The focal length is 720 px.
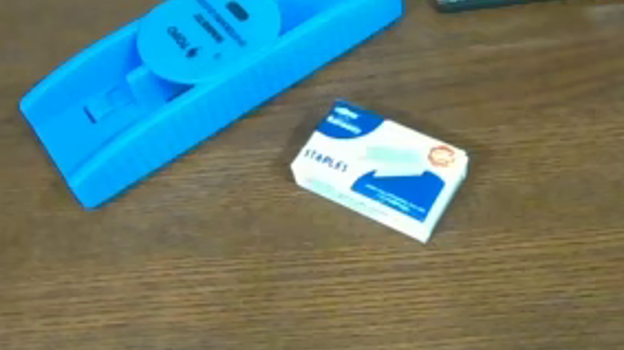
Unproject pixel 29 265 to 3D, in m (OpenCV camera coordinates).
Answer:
(-0.095, 0.030, 0.253)

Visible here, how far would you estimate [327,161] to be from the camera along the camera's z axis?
9.41 inches

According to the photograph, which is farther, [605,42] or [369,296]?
[605,42]

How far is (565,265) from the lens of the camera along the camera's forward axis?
220 mm

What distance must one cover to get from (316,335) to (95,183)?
9.4cm

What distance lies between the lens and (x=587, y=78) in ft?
0.854

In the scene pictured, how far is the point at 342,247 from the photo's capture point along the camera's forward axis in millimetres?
237

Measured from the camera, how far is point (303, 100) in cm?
27.6

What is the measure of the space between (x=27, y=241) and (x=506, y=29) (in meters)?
0.195

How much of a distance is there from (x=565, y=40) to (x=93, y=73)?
0.596ft

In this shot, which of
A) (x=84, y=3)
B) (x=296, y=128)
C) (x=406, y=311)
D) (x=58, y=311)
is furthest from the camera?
(x=84, y=3)

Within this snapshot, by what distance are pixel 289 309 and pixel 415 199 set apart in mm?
52

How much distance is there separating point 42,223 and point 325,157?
104mm

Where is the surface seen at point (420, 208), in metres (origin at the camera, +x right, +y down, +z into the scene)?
(0.034, 0.010, 0.223)

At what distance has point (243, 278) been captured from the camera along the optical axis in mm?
237

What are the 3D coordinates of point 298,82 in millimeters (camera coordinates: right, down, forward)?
(-4, -36, 281)

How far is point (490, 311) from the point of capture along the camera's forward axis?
0.216 metres

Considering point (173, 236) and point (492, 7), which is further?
point (492, 7)

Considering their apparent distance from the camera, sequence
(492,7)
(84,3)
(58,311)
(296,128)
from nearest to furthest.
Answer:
1. (58,311)
2. (296,128)
3. (492,7)
4. (84,3)

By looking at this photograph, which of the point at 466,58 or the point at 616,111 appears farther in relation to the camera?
the point at 466,58

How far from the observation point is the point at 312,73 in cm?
28.3

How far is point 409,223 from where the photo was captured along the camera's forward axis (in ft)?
0.747

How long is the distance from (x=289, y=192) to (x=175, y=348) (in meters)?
0.064
